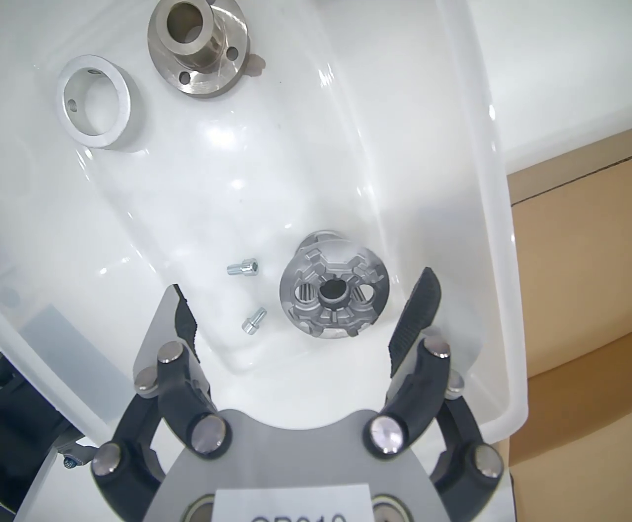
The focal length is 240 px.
Tell me the distance between the camera and the hub at (335, 290).

11.1 cm

Is the spot at (247, 463) located more distant from the camera compared to the flange at (197, 47)?

No

Which sits in front relative to the camera, the spot at (289, 8) or the spot at (528, 231)?

The spot at (289, 8)

Please tell me the depth of the screws at (244, 268) as seen from the camera.

18.1 cm

How far back from the lens is the spot at (61, 208)?

16.5 cm

Depth reading at the spot at (341, 152)?

15.6 cm

